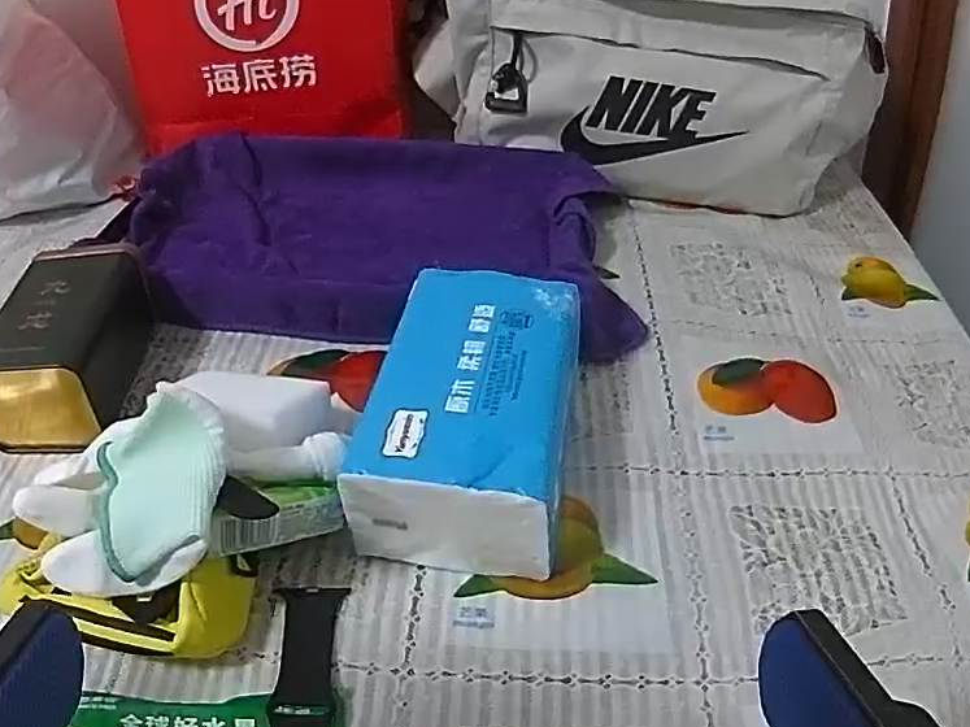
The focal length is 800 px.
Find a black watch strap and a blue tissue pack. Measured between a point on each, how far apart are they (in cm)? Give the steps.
Black watch strap: pixel (305, 688), depth ≈ 30.3 cm
Blue tissue pack: pixel (472, 409), depth ≈ 34.5 cm
Offset across the image ≈ 13.0 cm
Depth offset = 34.5 - 30.3 = 4.2 cm
Straight-line distance = √(offset across the image² + depth offset²) = √(13.0² + 4.2²) = 13.7 cm
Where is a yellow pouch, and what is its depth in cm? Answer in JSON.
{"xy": [160, 617], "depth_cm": 30.2}
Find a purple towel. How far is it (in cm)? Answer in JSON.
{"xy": [368, 240], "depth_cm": 56.4}
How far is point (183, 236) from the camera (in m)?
0.58
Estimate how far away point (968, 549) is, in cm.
32.7
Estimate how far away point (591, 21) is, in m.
0.54
